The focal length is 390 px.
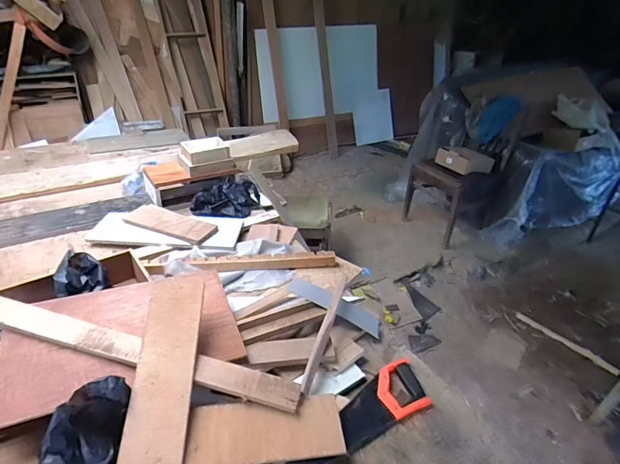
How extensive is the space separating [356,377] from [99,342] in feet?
1.88

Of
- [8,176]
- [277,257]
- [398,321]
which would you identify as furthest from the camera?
[398,321]

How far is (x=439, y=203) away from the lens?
268.5 cm

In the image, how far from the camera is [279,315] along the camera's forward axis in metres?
1.00

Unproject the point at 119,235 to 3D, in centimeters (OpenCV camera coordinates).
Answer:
(-65.7, 1.3, 134.9)

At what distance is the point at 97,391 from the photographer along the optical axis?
0.73 m

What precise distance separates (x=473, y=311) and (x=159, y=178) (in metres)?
1.78

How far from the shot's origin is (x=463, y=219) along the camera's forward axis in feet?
8.67

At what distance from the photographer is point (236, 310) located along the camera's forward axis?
44.29 inches

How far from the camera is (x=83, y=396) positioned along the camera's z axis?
2.354 feet

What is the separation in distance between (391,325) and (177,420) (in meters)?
1.56

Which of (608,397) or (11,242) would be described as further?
(608,397)

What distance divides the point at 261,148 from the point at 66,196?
92.5cm

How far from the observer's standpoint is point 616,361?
203.5 centimetres

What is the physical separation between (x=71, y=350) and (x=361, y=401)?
2.063 feet

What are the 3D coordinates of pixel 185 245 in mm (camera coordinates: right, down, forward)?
(-408, 44, 1290)

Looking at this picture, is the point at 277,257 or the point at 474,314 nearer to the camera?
the point at 277,257

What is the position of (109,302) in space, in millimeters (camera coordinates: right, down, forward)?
(-481, 170, 936)

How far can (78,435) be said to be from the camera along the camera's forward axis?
2.270ft

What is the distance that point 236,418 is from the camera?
0.79 meters

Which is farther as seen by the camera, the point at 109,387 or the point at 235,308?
the point at 235,308

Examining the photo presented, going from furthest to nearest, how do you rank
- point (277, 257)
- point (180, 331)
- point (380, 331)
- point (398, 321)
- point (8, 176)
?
point (398, 321)
point (8, 176)
point (277, 257)
point (380, 331)
point (180, 331)

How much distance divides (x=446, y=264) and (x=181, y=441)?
215.1cm
